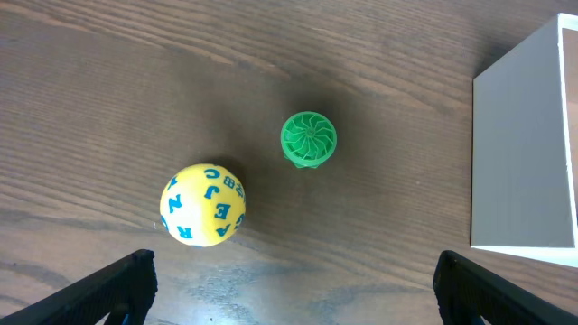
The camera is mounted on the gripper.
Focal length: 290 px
### What's the approach distance from the fingertips to the yellow ball near x=203, y=193 in centimetres?
10.8

### is the yellow ball near x=203, y=193 more right than the gripper fingers
No

### right of the claw: the green toy near x=308, y=131?
Yes

### What is the depth gap between the gripper fingertips and the green toy near x=308, y=131, along the approach direction only in centimetres?
18.2

